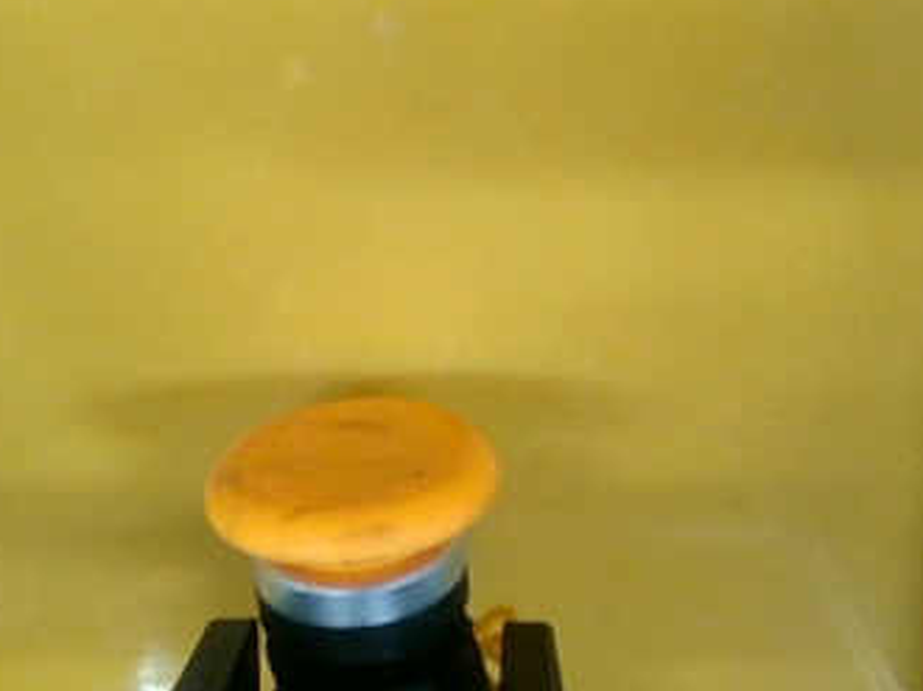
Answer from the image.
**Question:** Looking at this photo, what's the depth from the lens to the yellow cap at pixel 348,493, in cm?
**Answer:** ~13.9 cm

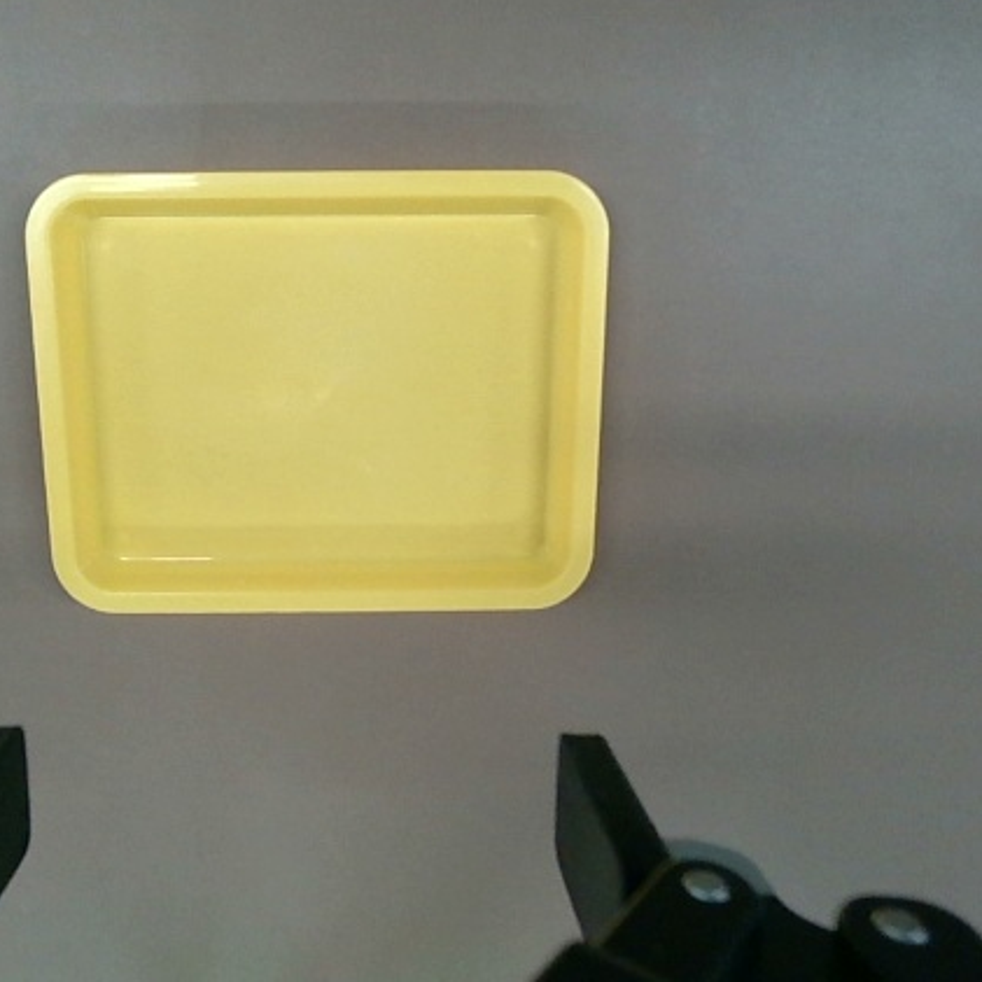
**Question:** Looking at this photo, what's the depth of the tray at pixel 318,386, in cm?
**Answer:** ~56.0 cm

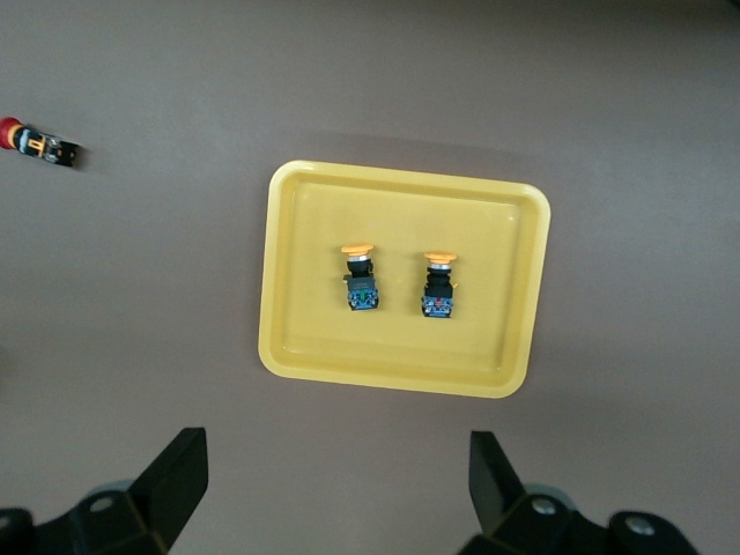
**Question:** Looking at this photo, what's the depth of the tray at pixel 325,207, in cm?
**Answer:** ~55.6 cm

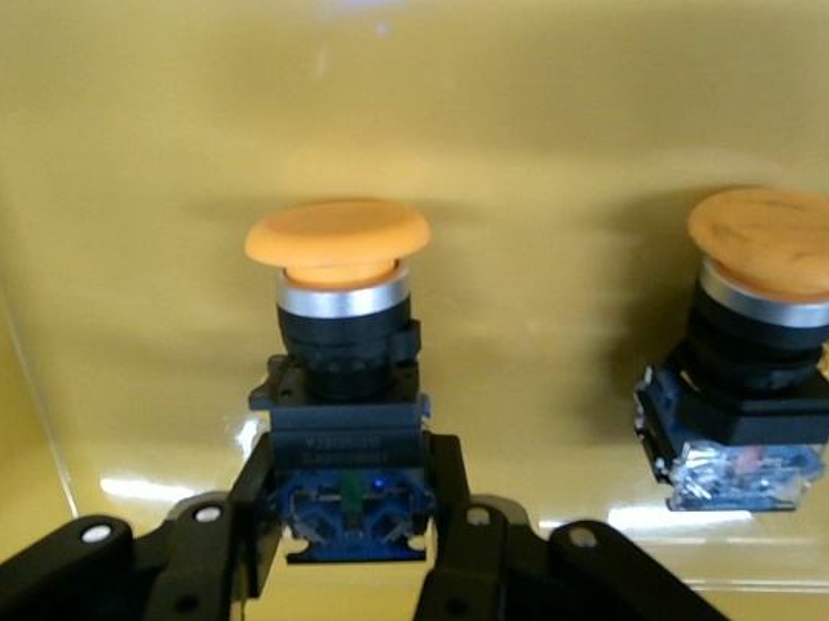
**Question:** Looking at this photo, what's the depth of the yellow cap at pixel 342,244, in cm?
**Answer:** ~12.3 cm

